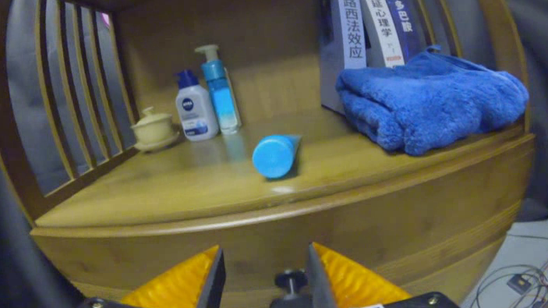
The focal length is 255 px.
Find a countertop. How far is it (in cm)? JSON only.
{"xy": [150, 193], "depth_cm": 21.9}
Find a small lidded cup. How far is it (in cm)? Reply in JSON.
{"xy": [154, 129], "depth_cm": 41.4}
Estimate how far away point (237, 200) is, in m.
0.17
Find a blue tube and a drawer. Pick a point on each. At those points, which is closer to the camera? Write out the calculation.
Blue tube: pixel (276, 155), depth ≈ 19.2 cm
Drawer: pixel (306, 236), depth ≈ 16.3 cm
Comparison: 16.3 < 19.2
Closer: drawer
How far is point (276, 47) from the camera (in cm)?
46.6
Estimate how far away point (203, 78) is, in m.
0.48
